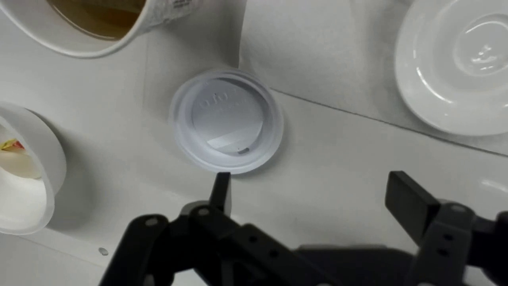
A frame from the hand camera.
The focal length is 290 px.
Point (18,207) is 3 cm above the table.
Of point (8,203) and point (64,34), point (8,203) is lower.
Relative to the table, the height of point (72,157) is 0 cm.
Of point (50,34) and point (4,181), point (4,181) is lower.
